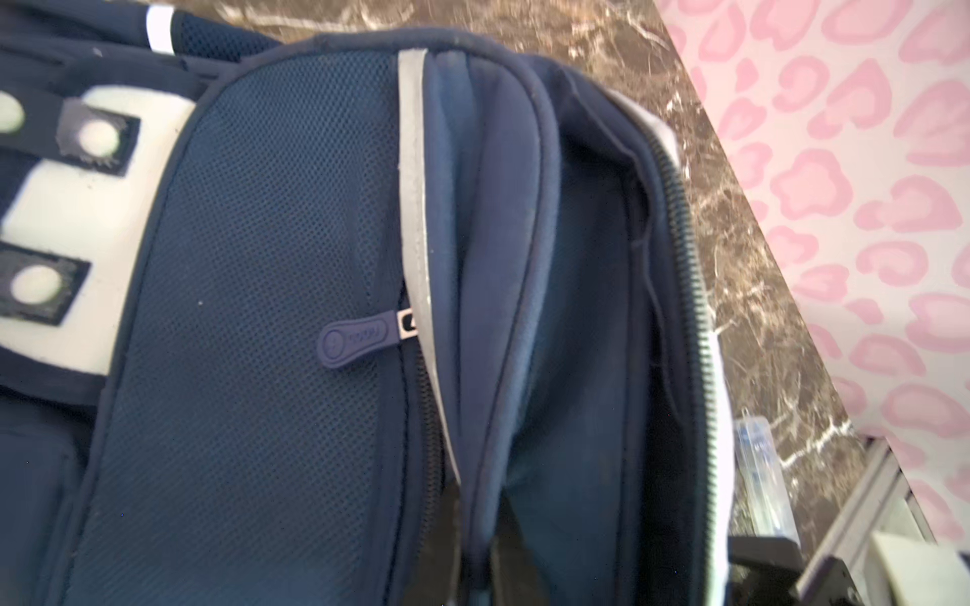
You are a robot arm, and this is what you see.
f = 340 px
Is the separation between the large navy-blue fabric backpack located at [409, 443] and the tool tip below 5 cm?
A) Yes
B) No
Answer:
A
